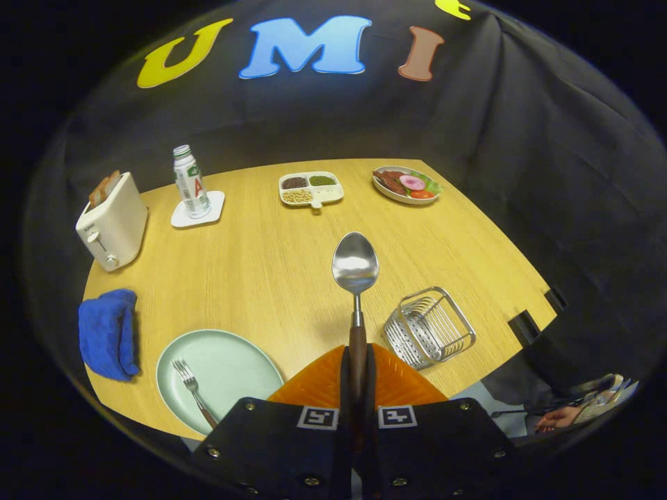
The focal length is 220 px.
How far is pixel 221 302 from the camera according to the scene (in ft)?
1.056

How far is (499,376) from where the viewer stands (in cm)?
77.3

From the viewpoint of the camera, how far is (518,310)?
1.088 feet

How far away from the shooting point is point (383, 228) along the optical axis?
0.488m

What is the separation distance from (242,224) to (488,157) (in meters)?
0.896

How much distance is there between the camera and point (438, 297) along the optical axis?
0.358 m

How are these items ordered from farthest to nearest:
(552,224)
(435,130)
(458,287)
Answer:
(435,130)
(552,224)
(458,287)

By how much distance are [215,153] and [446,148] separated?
2.831 ft

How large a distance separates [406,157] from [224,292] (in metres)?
0.792

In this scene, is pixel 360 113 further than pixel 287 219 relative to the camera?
Yes

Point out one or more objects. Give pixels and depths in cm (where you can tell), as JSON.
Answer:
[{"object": "pale green plate", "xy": [237, 362], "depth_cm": 24.9}, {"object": "bottle", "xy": [191, 182], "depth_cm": 38.7}, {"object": "blue cloth", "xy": [108, 333]}, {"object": "wire cutlery holder", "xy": [429, 326]}, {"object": "fork", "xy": [192, 388]}, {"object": "spoon", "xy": [356, 267]}]

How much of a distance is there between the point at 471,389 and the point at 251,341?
1.161 meters

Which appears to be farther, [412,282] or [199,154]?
[199,154]

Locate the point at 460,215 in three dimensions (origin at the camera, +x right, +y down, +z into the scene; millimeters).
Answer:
(362, -117, 562)

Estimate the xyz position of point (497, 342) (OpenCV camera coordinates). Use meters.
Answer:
(0.283, 0.189, 0.283)

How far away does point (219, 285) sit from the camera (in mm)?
345

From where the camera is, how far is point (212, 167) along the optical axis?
593mm

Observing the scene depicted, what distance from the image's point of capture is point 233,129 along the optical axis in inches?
20.33
